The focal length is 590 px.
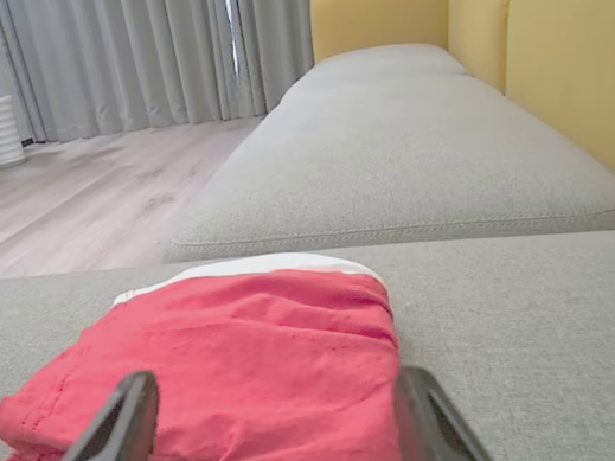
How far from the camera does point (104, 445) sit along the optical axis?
0.266ft

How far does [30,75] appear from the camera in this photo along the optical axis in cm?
383.2

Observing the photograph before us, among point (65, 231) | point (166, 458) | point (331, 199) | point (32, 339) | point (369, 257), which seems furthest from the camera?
point (65, 231)

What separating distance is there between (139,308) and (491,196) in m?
0.47

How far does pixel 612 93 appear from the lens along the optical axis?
2.748 ft

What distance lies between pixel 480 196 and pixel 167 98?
3418 millimetres

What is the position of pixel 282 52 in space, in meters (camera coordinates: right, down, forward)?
(-0.154, -1.022, 3.674)

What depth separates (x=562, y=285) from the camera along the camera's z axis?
37.3 cm

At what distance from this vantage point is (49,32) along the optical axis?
375.1 cm

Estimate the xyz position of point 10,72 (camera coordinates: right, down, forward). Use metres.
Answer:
(-1.897, -0.998, 3.824)

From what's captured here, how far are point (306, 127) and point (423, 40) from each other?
1.83 metres

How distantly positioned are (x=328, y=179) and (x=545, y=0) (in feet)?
2.37

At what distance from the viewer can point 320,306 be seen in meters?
0.29

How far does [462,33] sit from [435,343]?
6.619ft

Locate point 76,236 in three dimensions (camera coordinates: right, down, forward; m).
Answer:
(-0.761, 0.018, 1.908)

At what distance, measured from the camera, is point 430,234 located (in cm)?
64.8

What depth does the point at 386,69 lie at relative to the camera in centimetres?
181.0

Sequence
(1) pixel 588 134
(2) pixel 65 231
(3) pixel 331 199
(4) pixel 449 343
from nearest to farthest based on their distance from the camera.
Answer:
(4) pixel 449 343 < (3) pixel 331 199 < (1) pixel 588 134 < (2) pixel 65 231

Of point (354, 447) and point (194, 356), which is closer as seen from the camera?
point (354, 447)

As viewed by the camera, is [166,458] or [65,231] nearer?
[166,458]

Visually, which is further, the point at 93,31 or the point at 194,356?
the point at 93,31

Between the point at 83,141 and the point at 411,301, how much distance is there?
371.7cm

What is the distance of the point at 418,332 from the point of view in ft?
1.07
